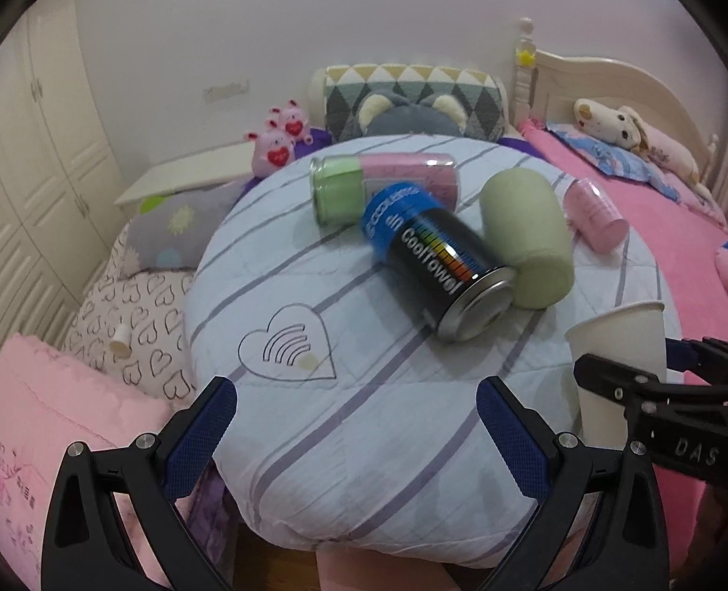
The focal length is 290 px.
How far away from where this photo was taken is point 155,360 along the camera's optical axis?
0.644 metres

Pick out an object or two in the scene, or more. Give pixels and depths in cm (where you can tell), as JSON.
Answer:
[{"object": "black-and-blue can", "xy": [437, 263], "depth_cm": 16.0}, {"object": "pink roll", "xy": [595, 216], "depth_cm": 22.0}, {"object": "green roll", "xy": [526, 235], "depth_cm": 17.2}, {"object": "patterned bolster", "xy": [413, 98], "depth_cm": 82.2}, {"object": "quilt", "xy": [361, 410], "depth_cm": 15.7}, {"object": "pink blanket", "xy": [668, 249]}]

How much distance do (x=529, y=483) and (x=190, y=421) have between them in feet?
0.344

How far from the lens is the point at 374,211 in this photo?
0.204 m

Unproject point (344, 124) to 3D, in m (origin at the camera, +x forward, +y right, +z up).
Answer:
(0.898, -0.066, 0.603)

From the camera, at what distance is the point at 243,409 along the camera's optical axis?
15.9 cm

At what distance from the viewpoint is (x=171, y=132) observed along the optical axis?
1.102 metres

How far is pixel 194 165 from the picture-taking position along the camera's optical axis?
1.092 m

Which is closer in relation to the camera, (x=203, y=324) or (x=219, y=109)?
(x=203, y=324)

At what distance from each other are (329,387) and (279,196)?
24.2cm

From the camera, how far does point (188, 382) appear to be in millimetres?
605

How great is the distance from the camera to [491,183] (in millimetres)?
219

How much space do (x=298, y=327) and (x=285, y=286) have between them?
0.138ft

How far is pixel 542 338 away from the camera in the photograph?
0.595 ft

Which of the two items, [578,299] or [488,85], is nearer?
[578,299]

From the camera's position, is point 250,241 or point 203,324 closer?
point 203,324

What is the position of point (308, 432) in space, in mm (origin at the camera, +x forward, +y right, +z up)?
(150, -31, -77)

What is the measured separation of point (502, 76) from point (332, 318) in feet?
4.152
